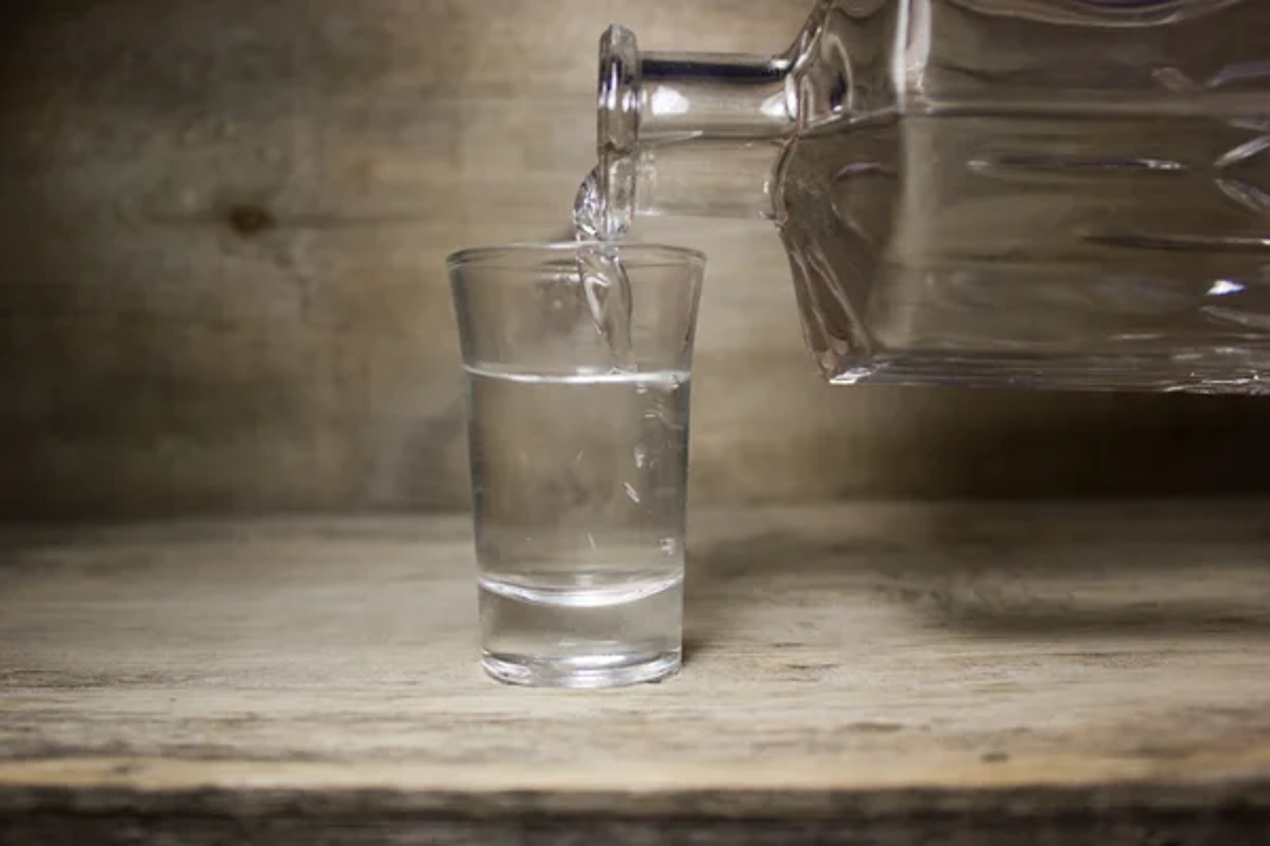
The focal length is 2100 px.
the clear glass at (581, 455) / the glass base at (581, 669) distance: 0.036 m
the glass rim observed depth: 0.355 m
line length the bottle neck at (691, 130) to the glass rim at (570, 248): 0.043 m
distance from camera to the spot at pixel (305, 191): 0.505 m
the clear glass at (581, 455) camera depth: 0.359 m
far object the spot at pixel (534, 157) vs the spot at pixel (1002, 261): the spot at pixel (534, 157)
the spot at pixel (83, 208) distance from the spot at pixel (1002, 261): 0.242 m
